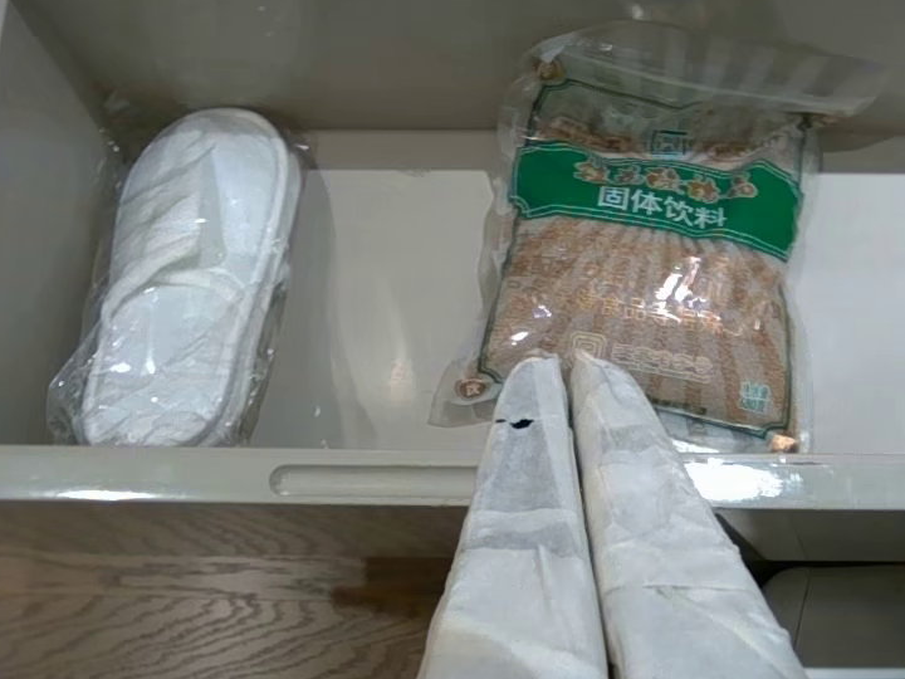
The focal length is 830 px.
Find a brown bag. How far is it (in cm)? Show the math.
Pixel: (650, 257)
Edge pixels: (504, 189), (790, 255)
Span in the image = √((790 - 504)² + (255 - 189)²) = 294 px
Physical span ≈ 19.1 cm
Distance = focal length × physical span / span in the image = 830 × 19.1 / 294 = 53.9 cm
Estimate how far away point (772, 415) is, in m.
0.509
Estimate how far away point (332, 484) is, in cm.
32.1
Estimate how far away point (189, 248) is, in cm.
48.7
